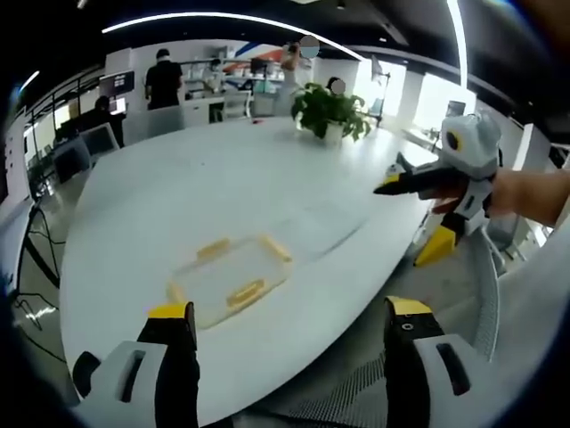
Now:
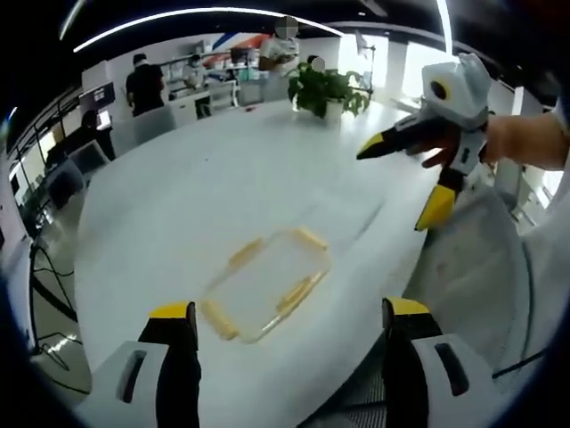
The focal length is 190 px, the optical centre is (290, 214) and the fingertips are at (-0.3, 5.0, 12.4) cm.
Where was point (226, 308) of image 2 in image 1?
[187, 294]
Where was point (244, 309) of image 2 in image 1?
[202, 298]
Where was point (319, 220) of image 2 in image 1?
[291, 233]
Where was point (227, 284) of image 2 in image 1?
[193, 274]
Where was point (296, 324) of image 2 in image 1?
[244, 320]
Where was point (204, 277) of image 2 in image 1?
[174, 264]
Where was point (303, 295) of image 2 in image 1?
[256, 296]
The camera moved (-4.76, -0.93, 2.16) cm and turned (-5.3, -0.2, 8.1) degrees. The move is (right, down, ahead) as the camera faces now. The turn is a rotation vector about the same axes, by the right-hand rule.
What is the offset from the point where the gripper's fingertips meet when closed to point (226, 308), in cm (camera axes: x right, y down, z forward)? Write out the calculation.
Match in image 1: (187, 294)
Lens distortion: too large to triangulate
Depth ≈ 22.3 cm
Right of the camera ≈ -8.7 cm
Down from the camera ≈ 12.8 cm
Offset = (right, down, depth) - fingertips = (-8.7, 12.8, 22.3) - (-0.3, 5.0, 12.4) = (-8.4, 7.8, 9.9) cm
If I closed now, would that point be between the fingertips? no
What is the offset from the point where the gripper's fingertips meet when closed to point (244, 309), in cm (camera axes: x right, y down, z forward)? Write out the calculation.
Match in image 1: (202, 298)
Lens distortion: too large to triangulate
Depth ≈ 22.4 cm
Right of the camera ≈ -6.1 cm
Down from the camera ≈ 12.7 cm
Offset = (right, down, depth) - fingertips = (-6.1, 12.7, 22.4) - (-0.3, 5.0, 12.4) = (-5.8, 7.7, 10.0) cm
If I closed now, would that point be between the fingertips? no
